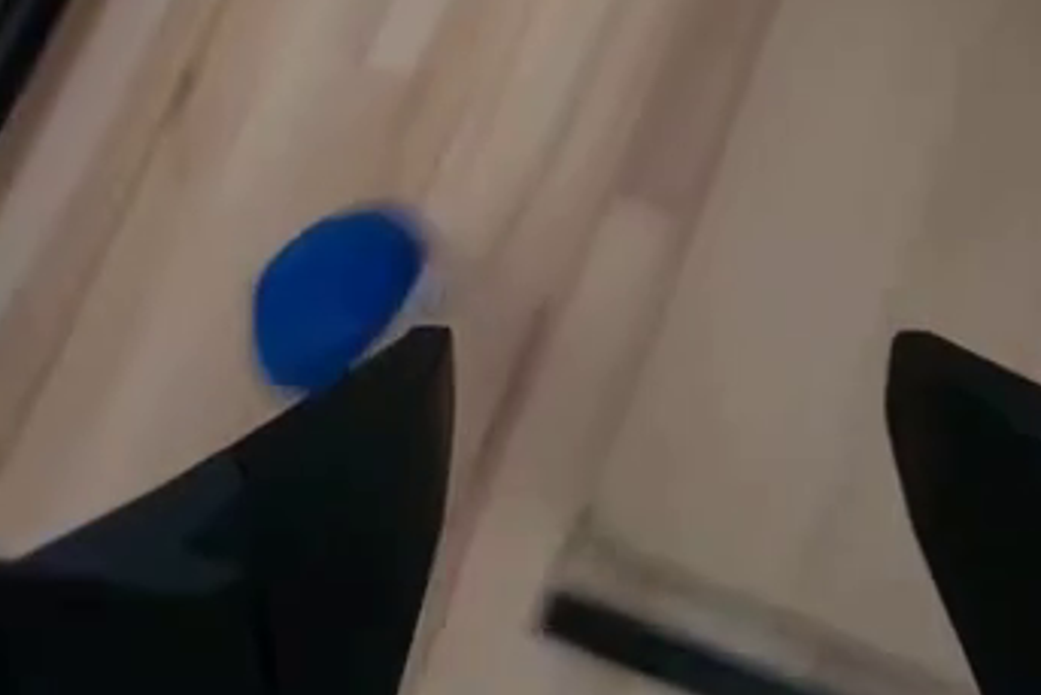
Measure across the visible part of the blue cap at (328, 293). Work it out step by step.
Physical span ≈ 6.6 cm
Edges: (261, 366), (404, 214)
Span in pixels = sqrt((404 - 261)^2 + (366 - 214)^2) = 209 px
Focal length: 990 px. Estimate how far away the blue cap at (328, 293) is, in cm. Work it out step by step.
Distance = focal length * physical span / span in pixels = 990 * 6.6 / 209 = 31.3 cm
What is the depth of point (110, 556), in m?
0.06
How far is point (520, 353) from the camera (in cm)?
38.7
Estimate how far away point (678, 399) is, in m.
0.34
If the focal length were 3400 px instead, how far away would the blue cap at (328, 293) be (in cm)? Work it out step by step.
Distance = focal length * physical span / span in pixels = 3400 * 6.6 / 209 = 107.4 cm
